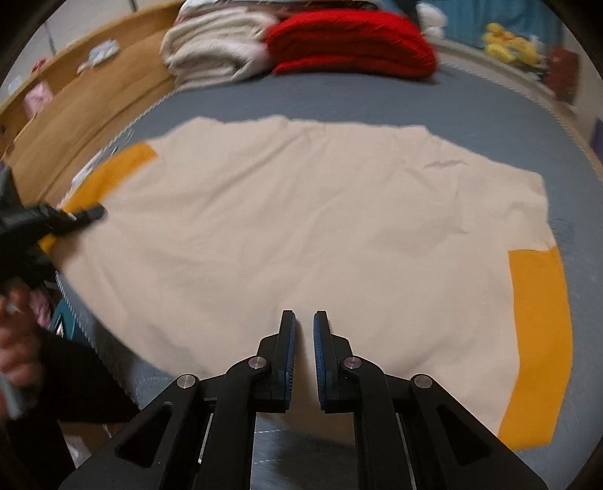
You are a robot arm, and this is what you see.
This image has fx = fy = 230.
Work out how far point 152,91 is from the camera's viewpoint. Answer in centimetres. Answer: 72.9 centimetres
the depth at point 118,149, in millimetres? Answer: 599 millimetres
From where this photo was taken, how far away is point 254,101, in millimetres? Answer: 528 millimetres
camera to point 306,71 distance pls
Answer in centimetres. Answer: 62.3 centimetres
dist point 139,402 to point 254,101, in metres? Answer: 0.684 metres
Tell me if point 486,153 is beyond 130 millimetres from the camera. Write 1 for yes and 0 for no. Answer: 1
